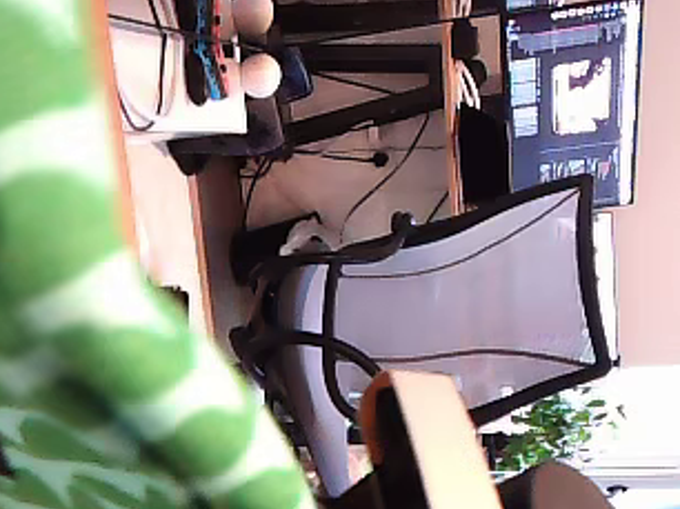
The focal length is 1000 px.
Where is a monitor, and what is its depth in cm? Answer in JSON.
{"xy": [572, 70], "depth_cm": 292.9}
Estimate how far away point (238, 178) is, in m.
3.193
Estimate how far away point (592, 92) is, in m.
2.949
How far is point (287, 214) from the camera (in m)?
3.227
